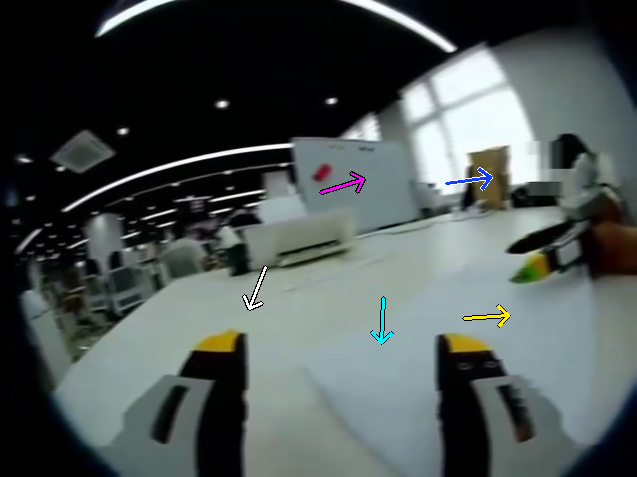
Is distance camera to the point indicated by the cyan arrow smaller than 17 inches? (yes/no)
Yes
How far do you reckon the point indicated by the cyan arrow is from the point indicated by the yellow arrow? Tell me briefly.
About 5.3 inches.
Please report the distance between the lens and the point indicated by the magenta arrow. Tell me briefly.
It's roughly 49.6 inches from the lens.
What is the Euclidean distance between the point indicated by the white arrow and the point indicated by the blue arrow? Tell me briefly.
approx 62.7 inches
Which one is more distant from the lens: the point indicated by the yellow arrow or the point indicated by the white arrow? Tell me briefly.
I think the point indicated by the white arrow.
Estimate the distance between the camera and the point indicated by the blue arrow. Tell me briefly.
I'd estimate 45.4 inches.
